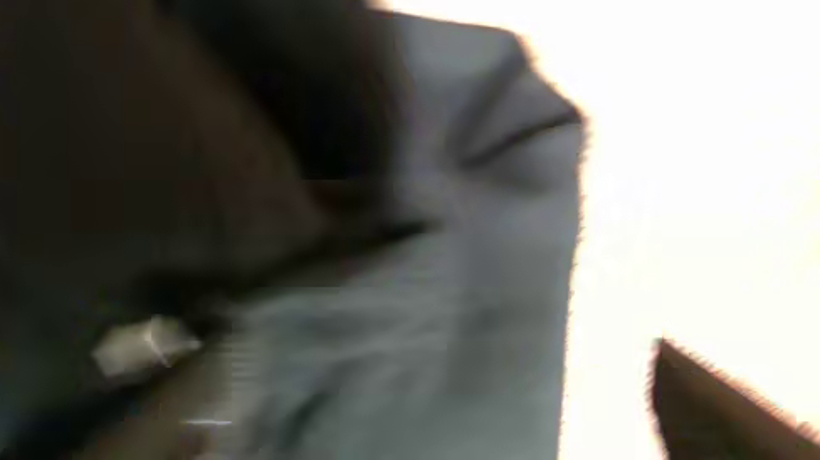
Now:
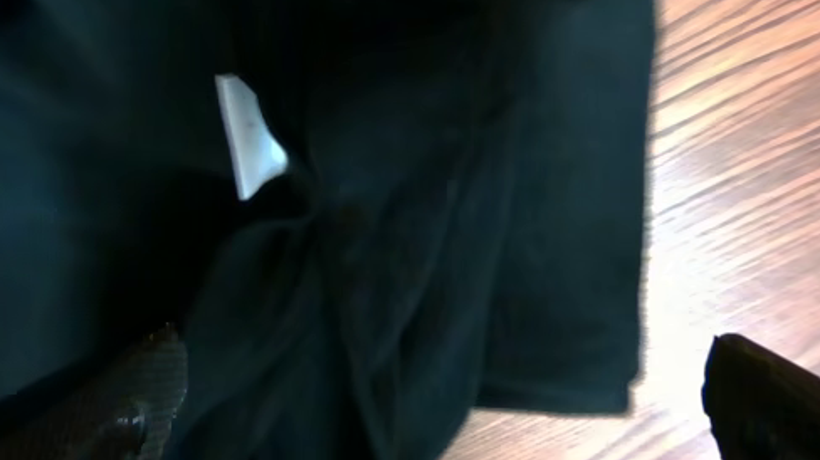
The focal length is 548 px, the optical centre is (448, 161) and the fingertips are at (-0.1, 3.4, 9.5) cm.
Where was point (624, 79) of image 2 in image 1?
[559, 269]
